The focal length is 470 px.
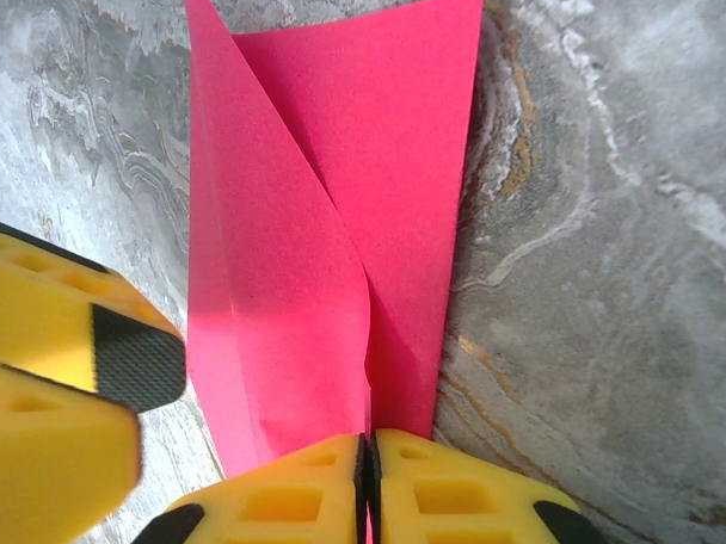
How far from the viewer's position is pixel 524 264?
0.071 meters

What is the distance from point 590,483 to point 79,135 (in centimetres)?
22.2

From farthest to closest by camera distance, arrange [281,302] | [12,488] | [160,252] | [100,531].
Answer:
[100,531] > [160,252] > [281,302] > [12,488]

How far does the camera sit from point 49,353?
102 millimetres

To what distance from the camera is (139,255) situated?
17.0 cm

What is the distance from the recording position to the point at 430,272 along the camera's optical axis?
0.080 m

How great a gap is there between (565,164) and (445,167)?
0.018 m

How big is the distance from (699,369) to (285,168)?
79mm

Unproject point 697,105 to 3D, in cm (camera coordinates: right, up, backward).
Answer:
(3.9, 2.0, -5.4)

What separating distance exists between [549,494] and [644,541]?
1.4cm

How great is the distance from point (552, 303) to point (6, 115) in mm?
339

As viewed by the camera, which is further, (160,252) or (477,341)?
(160,252)

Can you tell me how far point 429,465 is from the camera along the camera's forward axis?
0.074 m

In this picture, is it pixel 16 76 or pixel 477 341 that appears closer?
pixel 477 341

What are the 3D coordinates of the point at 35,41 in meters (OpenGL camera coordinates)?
(-0.158, 0.111, -0.225)

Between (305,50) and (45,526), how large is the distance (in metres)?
0.091

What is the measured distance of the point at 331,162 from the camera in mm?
91

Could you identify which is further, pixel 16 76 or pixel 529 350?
pixel 16 76

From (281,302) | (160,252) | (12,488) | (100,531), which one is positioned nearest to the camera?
(12,488)

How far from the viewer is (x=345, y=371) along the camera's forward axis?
0.316 ft

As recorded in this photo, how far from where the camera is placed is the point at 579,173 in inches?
2.52

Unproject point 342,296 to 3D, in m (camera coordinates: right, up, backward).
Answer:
(-0.004, -0.005, -0.094)

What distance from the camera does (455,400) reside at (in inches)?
3.25
